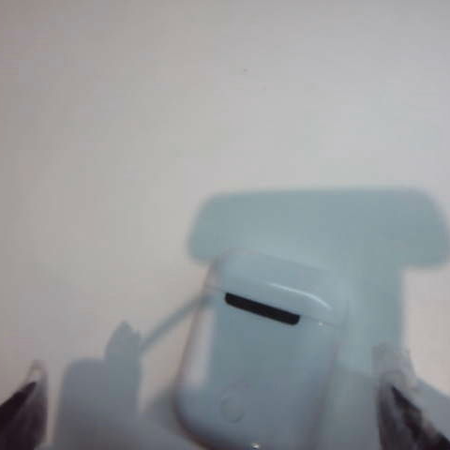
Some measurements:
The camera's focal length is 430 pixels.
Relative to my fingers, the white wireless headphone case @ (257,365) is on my right.
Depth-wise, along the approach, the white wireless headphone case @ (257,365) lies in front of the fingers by 2 cm.
